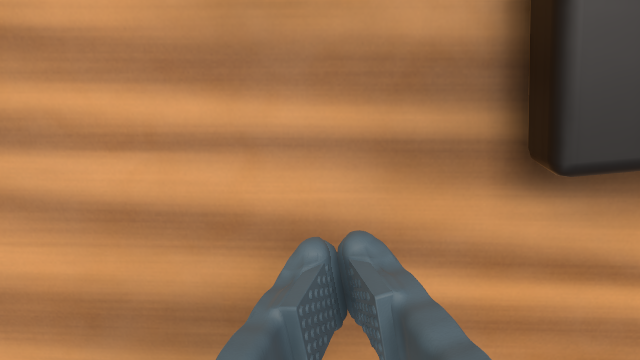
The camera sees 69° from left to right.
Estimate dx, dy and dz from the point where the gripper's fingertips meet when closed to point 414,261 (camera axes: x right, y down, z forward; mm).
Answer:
(38, 6, 58)

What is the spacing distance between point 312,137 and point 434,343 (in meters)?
0.125

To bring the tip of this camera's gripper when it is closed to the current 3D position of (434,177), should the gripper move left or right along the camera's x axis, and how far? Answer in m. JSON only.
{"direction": "right", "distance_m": 0.045}

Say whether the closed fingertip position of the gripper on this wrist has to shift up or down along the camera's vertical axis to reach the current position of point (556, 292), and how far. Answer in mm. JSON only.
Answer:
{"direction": "down", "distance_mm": 22}

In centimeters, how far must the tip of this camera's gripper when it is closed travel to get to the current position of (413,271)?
7.2

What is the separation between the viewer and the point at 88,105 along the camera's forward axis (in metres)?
0.217

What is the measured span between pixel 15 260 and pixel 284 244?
141mm

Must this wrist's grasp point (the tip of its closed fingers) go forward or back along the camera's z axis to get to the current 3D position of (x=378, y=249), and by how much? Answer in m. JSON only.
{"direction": "back", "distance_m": 0.018}

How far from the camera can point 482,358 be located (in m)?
0.101

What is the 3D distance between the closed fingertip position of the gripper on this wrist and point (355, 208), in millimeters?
56

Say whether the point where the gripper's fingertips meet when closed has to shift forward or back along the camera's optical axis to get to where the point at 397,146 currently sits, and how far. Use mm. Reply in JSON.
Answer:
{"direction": "forward", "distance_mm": 42}

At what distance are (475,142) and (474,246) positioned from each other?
5.2 centimetres

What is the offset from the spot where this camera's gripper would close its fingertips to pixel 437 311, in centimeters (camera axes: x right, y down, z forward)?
(2.2, 0.0, -5.3)

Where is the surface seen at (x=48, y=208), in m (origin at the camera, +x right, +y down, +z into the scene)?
(-0.135, 0.014, 0.233)

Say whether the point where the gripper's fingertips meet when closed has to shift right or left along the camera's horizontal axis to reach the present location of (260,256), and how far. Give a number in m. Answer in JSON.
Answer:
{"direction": "left", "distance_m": 0.038}

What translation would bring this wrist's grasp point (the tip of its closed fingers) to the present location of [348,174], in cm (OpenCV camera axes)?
(0.5, -3.7, 4.7)

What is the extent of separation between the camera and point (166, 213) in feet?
0.757

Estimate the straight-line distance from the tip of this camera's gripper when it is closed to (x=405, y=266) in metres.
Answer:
0.069

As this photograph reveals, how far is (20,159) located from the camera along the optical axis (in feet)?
0.742

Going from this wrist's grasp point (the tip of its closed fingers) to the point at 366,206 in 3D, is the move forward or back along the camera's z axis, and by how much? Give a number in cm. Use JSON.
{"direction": "forward", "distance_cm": 5.1}
